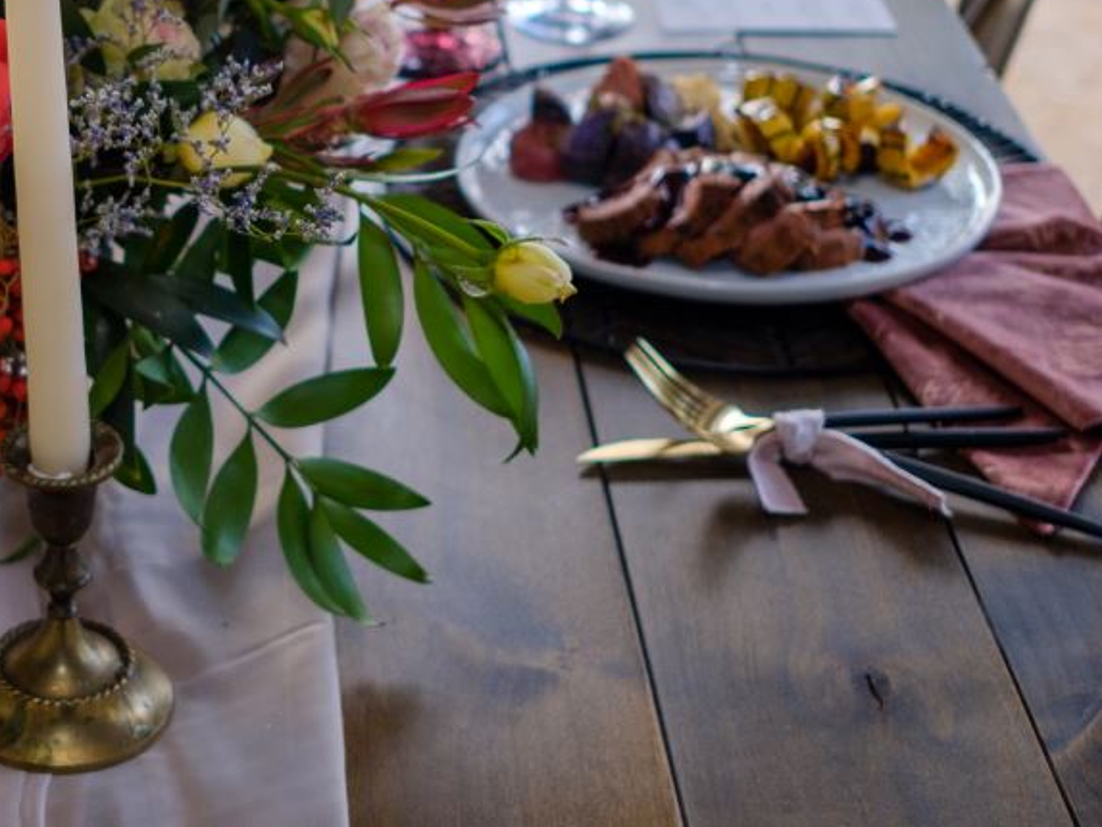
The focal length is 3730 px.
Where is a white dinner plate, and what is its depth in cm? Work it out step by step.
Position in the image: (720, 281)
Endpoints: (458, 174), (989, 225)
Span in pixels = sqrt((989 - 458)^2 + (225 - 174)^2) = 533 px
Actual span: about 26.0 cm
Depth = focal length * actual span / span in pixels = 3730 * 26.0 / 533 = 182.0 cm
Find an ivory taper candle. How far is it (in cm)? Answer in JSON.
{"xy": [35, 29], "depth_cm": 125.7}
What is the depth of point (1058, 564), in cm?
157.8
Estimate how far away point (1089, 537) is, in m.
1.593
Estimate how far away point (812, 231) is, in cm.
174.9
